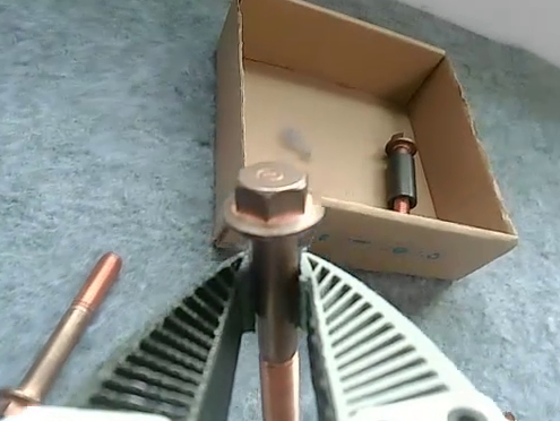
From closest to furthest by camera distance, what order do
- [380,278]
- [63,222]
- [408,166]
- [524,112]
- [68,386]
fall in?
[68,386] < [63,222] < [380,278] < [408,166] < [524,112]

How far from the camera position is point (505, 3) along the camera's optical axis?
476 millimetres

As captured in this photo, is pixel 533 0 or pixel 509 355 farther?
pixel 533 0

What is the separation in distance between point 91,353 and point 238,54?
0.157 metres

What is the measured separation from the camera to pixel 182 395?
0.084 metres

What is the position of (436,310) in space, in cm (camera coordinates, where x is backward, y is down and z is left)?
(-29.0, 5.7, -8.9)

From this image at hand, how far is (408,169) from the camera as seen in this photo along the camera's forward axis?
31.6cm

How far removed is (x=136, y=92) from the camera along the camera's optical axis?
287 millimetres

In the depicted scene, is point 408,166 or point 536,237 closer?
point 408,166

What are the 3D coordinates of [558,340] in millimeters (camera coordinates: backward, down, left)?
(-315, 80, -172)

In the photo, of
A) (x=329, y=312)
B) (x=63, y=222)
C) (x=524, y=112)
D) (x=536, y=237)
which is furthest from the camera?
(x=524, y=112)

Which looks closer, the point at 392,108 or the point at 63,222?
the point at 63,222

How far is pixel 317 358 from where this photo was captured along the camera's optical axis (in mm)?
94

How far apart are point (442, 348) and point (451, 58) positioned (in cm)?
28.3

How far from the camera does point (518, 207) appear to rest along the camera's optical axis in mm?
373

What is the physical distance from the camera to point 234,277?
116 millimetres

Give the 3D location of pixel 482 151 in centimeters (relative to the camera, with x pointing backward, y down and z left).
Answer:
(-30.5, -3.6, -12.3)

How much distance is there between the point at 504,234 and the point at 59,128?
0.233 m

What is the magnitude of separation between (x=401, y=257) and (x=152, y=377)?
0.670 feet

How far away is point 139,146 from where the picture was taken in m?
0.269

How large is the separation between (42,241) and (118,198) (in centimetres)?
3.9

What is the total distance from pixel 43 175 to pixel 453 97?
25.1cm

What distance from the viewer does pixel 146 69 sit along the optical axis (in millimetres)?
299
